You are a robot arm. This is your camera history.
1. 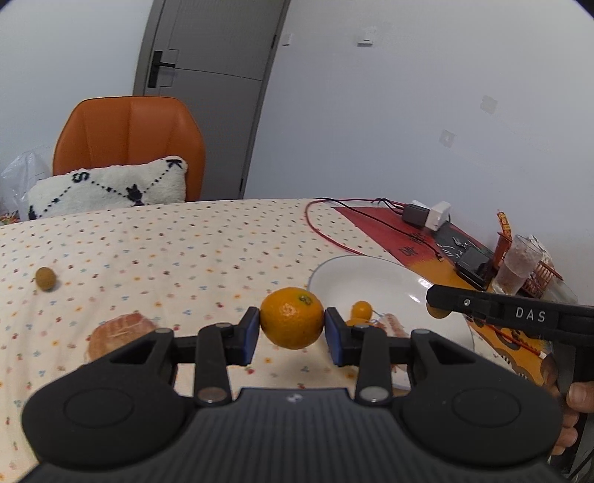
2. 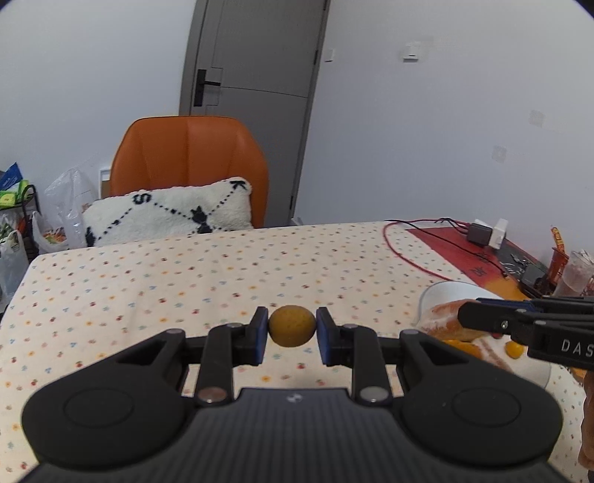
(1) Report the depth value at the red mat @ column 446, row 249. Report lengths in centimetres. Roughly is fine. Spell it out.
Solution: fifty-three centimetres
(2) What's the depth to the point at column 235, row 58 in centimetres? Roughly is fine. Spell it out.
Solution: one hundred thirty-seven centimetres
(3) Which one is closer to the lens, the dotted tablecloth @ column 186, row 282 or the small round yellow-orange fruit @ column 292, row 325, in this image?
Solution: the small round yellow-orange fruit
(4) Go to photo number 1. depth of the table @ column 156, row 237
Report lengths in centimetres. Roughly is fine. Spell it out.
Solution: thirty-five centimetres
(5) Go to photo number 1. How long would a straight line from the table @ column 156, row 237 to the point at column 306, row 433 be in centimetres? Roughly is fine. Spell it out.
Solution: thirty-six centimetres
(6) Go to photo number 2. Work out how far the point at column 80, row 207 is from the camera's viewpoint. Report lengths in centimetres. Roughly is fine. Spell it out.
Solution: one hundred seventeen centimetres
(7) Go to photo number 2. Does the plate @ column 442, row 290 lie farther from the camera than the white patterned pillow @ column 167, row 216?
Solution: no
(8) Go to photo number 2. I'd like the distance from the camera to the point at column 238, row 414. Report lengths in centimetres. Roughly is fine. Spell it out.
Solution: five centimetres
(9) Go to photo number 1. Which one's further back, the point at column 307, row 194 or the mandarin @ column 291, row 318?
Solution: the point at column 307, row 194
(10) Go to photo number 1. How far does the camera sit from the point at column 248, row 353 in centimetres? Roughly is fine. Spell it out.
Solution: eleven centimetres
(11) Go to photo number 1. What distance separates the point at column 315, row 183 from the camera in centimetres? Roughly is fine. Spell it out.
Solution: one hundred forty centimetres
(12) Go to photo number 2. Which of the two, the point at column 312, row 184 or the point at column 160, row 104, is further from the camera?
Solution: the point at column 312, row 184
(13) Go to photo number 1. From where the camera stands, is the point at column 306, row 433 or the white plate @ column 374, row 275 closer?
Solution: the point at column 306, row 433
